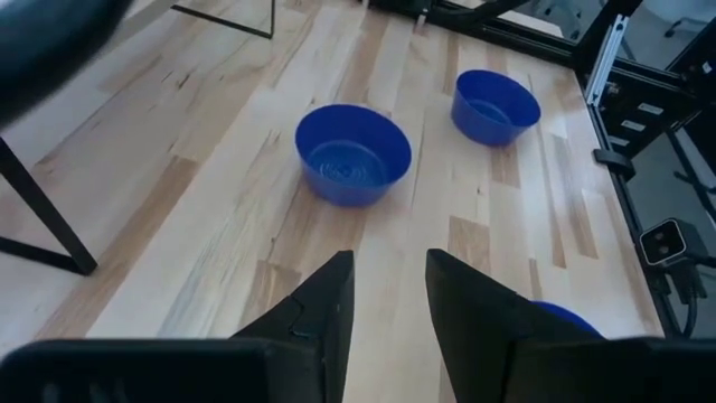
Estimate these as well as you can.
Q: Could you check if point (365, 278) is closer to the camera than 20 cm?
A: Nope.
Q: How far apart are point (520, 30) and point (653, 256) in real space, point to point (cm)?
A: About 51.5 cm.
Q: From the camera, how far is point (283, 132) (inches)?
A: About 17.0 in.
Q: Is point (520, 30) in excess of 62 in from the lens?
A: Nope.
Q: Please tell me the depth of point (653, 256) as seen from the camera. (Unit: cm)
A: About 40.7 cm.
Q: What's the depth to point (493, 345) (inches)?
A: About 2.6 in.
